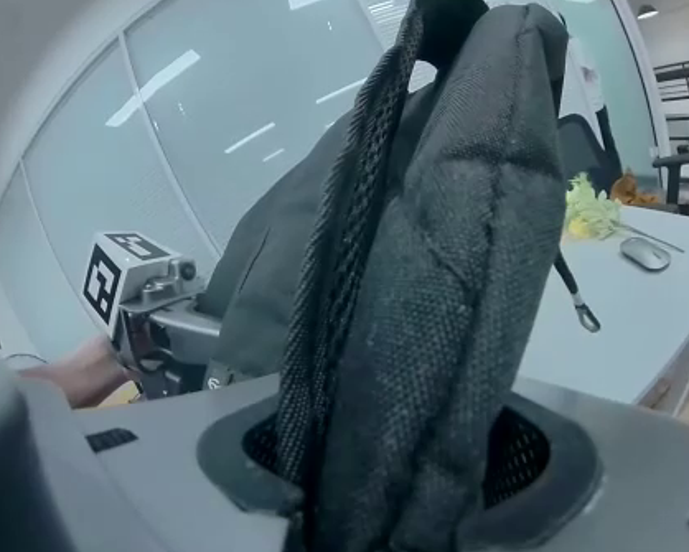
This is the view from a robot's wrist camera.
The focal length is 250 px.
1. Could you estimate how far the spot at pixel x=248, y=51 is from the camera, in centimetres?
81.2 centimetres
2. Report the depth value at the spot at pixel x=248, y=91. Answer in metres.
0.878 metres
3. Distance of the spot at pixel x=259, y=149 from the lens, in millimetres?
971 millimetres
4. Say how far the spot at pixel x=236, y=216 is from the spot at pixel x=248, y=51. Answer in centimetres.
72.2 centimetres
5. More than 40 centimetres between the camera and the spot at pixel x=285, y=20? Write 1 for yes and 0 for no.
1
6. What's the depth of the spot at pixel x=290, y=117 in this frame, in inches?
36.3 inches
